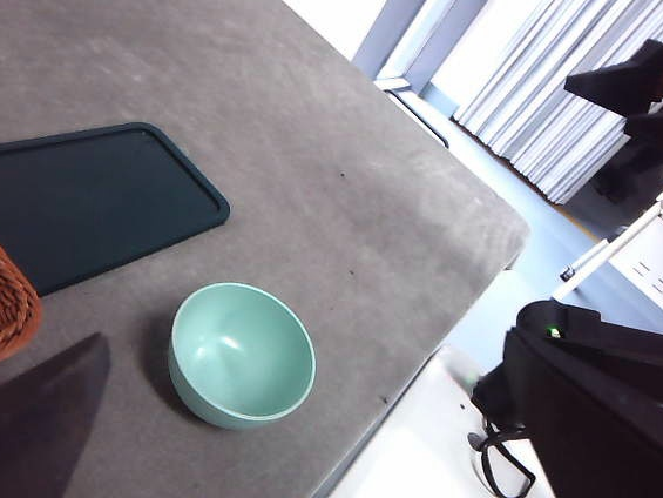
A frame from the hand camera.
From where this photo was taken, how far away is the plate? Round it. 50 cm
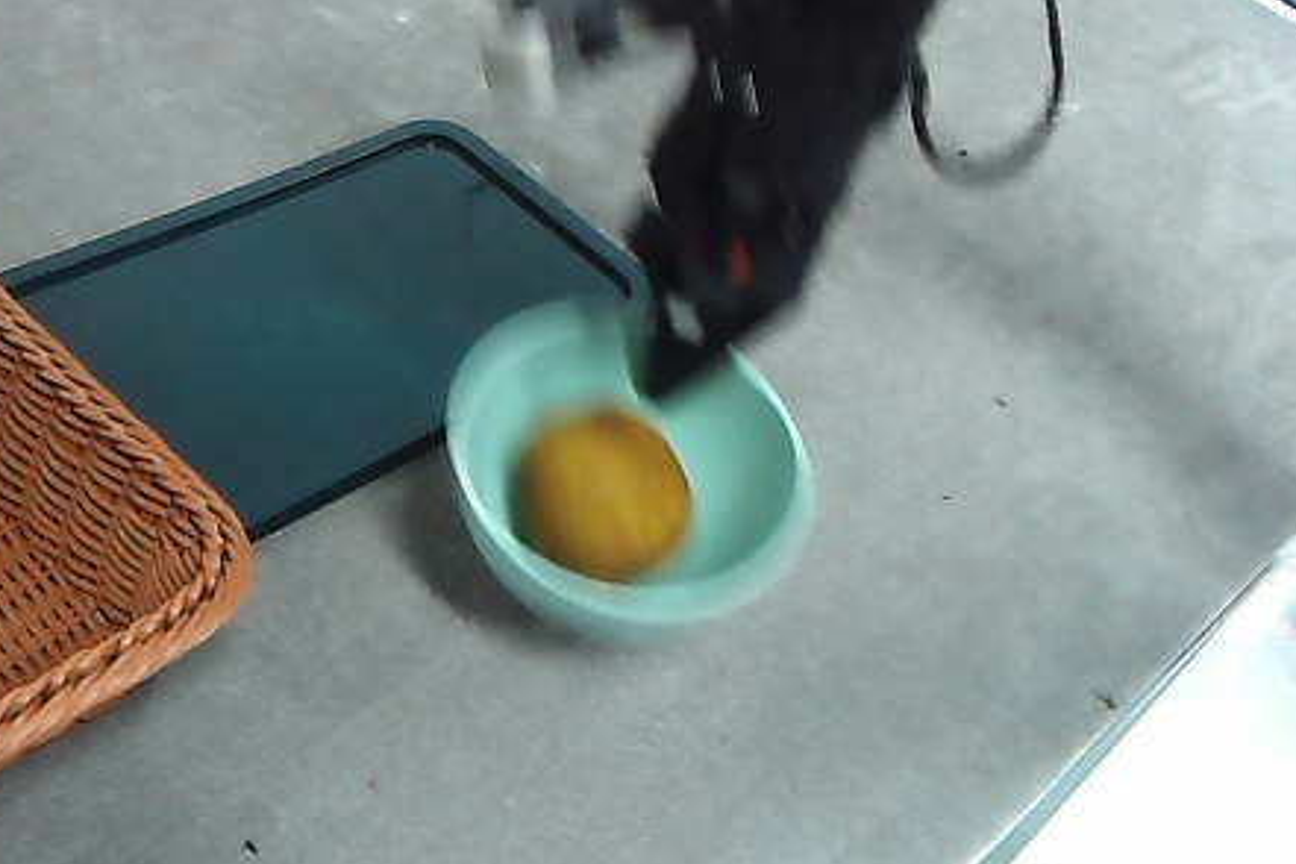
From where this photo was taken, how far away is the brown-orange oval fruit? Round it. 46 cm
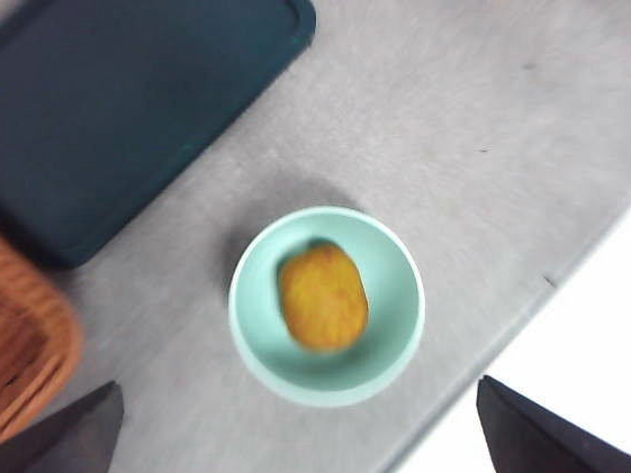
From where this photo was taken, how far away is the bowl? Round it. 33 cm
